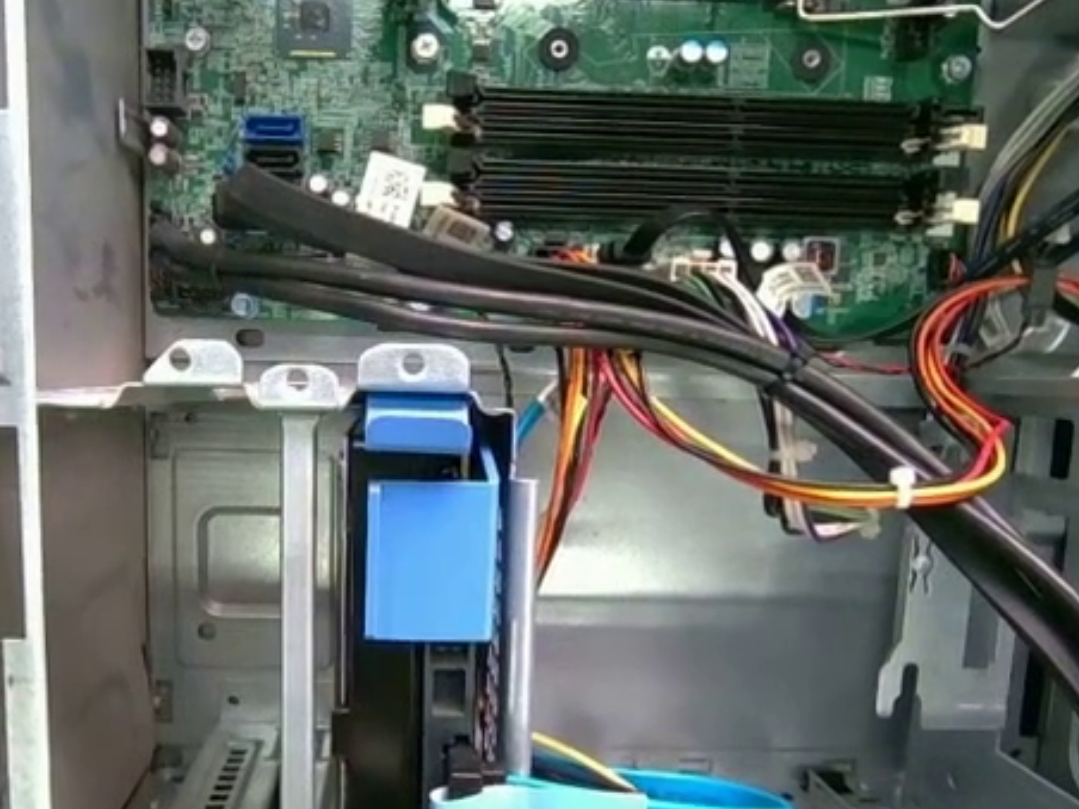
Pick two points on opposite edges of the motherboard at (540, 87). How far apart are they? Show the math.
Physical size ≈ 23.9 cm
Endpoints: (145, 23), (962, 157)
Size in the image = √((962 − 145)² + (157 − 23)²) = 828 px
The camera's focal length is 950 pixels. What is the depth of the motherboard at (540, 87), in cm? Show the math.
Depth = focal length × physical size ÷ size in the image = 950 × 23.9 ÷ 828 = 27.4 cm
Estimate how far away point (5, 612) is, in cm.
14.2
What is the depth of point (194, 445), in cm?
30.2
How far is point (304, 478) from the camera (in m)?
0.15
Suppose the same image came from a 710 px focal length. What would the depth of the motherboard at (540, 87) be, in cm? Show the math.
Depth = focal length × physical size ÷ size in the image = 710 × 23.9 ÷ 828 = 20.5 cm
